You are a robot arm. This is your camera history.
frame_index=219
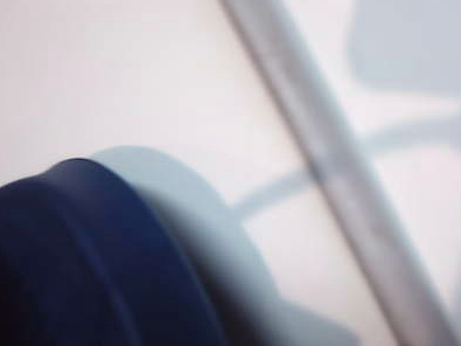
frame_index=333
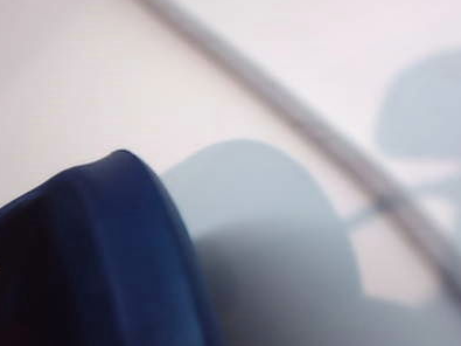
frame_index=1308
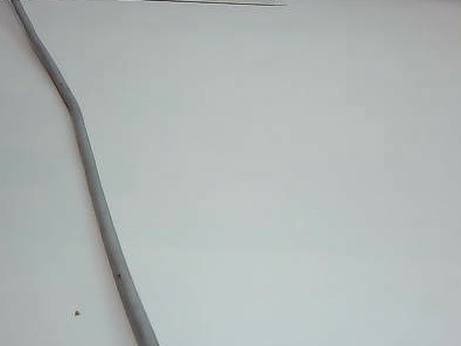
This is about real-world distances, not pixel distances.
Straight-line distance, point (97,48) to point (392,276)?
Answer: 30.4cm
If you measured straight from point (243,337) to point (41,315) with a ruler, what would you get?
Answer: 9.0cm
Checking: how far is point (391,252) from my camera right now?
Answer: 26.5cm
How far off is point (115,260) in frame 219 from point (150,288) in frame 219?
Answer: 0.8cm
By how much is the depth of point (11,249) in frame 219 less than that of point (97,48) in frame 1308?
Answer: 31.4cm
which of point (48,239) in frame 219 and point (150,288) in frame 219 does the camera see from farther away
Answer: point (48,239) in frame 219
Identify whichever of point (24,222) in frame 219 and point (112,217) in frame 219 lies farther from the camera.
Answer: point (24,222) in frame 219
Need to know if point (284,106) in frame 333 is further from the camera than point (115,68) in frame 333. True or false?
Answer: false
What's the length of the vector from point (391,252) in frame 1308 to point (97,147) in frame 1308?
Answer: 18.7cm
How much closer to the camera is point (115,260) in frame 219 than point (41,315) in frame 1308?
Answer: 14.2cm
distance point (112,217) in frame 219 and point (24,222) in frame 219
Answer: 3.3cm
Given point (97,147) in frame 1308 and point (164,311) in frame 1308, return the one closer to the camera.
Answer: point (164,311) in frame 1308
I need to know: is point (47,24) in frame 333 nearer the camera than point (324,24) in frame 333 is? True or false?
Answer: false
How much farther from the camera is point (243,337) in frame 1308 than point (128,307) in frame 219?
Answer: 13.8cm
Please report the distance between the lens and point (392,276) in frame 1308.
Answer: 25.2cm
